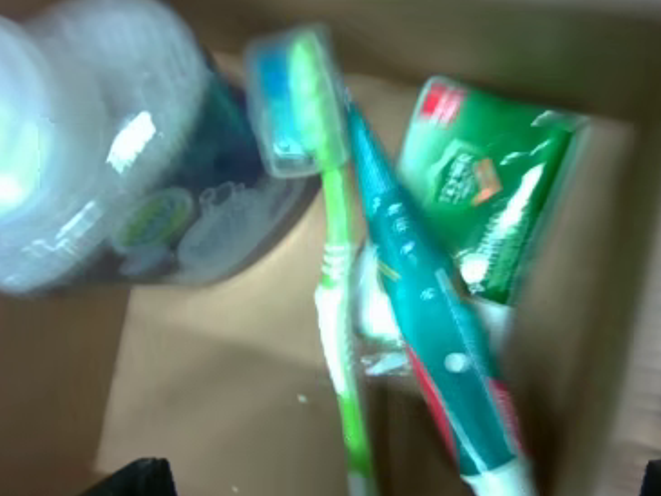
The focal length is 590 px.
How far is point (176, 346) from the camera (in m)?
0.237
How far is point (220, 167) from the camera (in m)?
0.156
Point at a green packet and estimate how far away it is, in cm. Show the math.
Location: (484, 147)
Edges: (398, 155), (542, 211)
Size in pixels = sqrt((542 - 398)^2 + (211 - 155)^2) = 155 px
Real size: about 4.8 cm
Depth = focal length * real size / size in pixels = 590 * 4.8 / 155 = 18.3 cm
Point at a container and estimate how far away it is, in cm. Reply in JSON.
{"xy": [9, 393], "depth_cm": 19.4}
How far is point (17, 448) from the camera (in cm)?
20.0
